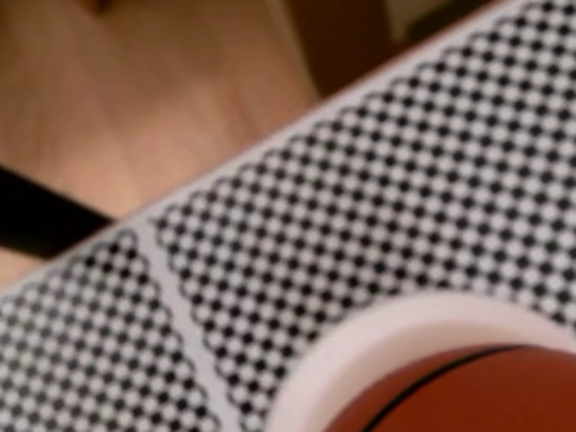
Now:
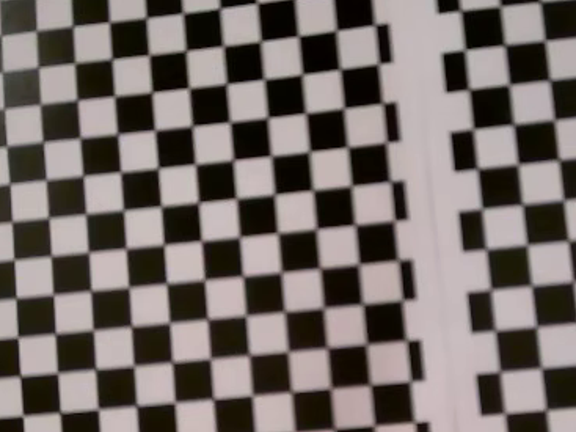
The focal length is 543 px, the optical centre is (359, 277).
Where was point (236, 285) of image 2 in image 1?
out of view
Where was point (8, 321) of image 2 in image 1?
out of view
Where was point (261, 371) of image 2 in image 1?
out of view
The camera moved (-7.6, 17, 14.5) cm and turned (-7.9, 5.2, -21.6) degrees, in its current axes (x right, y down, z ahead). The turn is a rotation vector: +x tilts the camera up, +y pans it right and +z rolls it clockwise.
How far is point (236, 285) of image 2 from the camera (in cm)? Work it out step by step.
In image 1: out of view, so can't triangulate
Depth ~ 10.0 cm
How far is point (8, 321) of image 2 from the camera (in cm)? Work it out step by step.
In image 1: out of view, so can't triangulate
Depth ~ 10.2 cm
